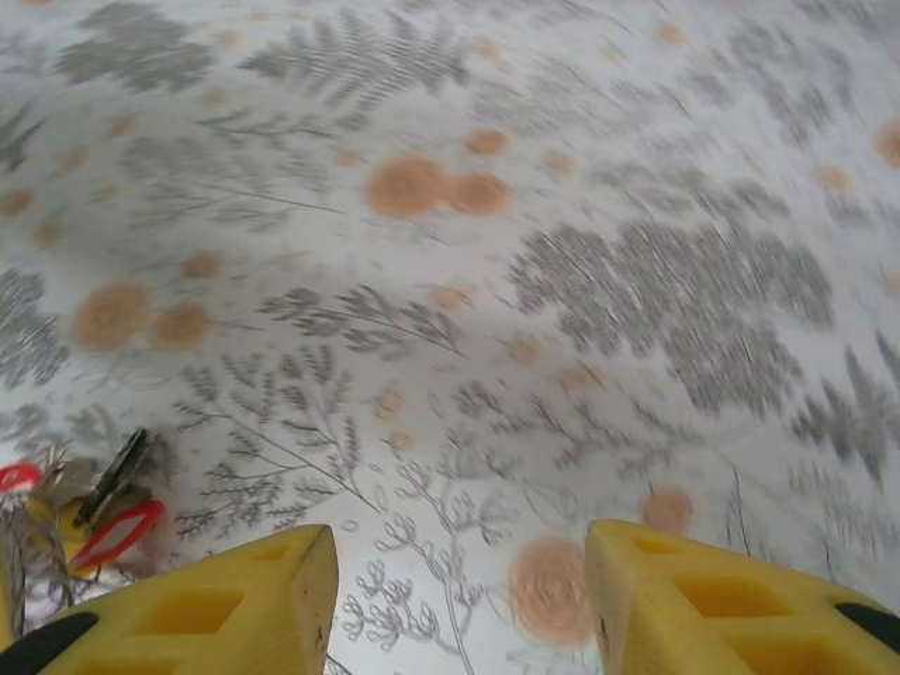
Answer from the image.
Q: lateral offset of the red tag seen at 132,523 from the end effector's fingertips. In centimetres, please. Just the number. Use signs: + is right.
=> -13.8
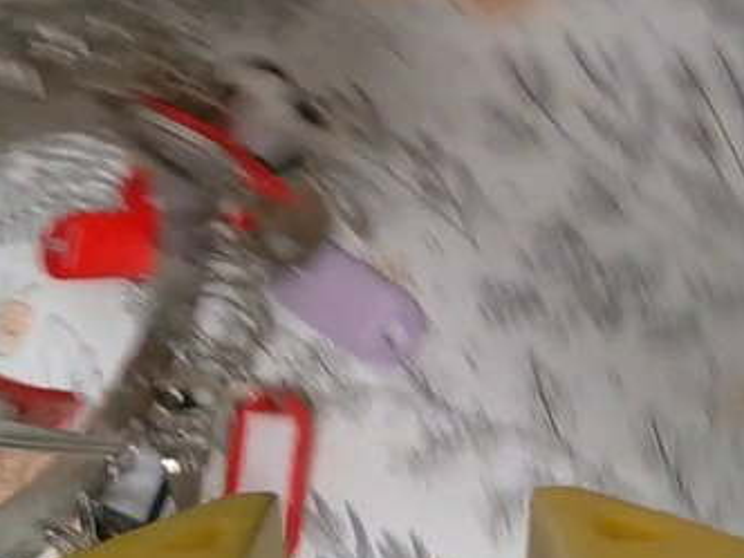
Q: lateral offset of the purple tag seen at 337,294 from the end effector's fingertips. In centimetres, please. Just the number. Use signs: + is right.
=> -1.7
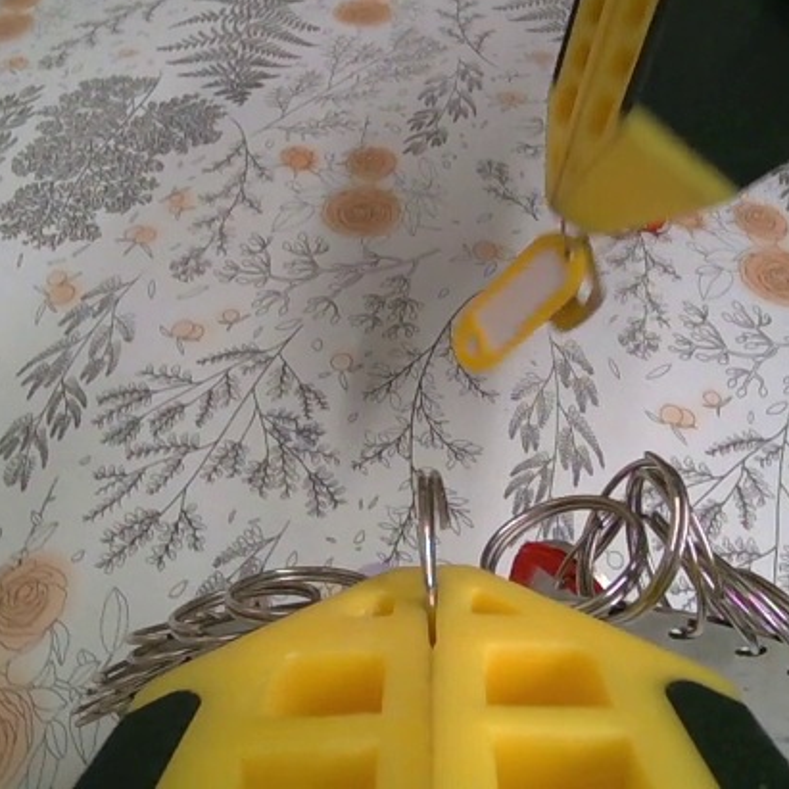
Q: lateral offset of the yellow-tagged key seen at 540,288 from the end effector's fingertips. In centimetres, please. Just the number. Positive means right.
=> +3.1
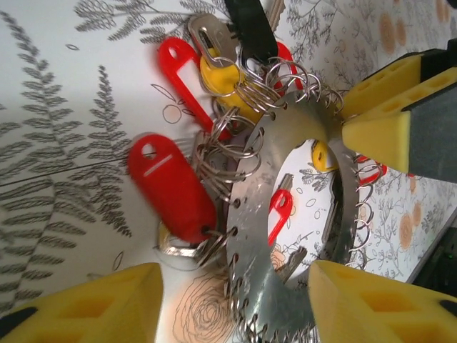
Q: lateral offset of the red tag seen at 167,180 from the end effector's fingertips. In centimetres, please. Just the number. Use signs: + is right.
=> -2.6
